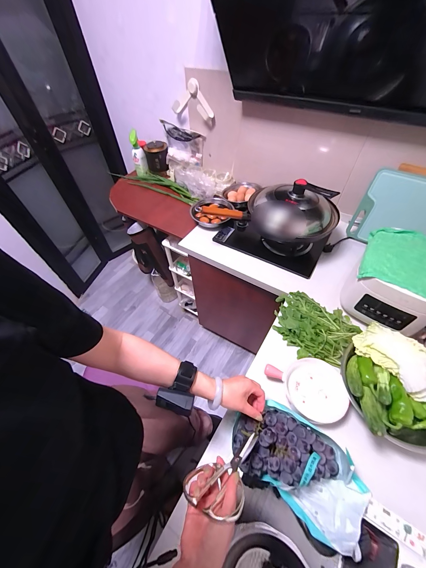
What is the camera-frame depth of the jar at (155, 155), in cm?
129.2
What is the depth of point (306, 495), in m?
0.427
